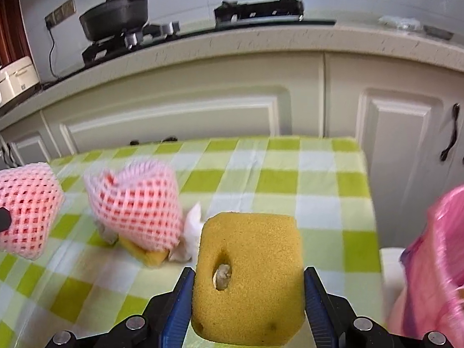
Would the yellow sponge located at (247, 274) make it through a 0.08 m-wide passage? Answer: Yes.
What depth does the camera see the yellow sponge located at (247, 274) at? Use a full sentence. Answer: The camera sees the yellow sponge located at (247, 274) at a depth of 0.114 m.
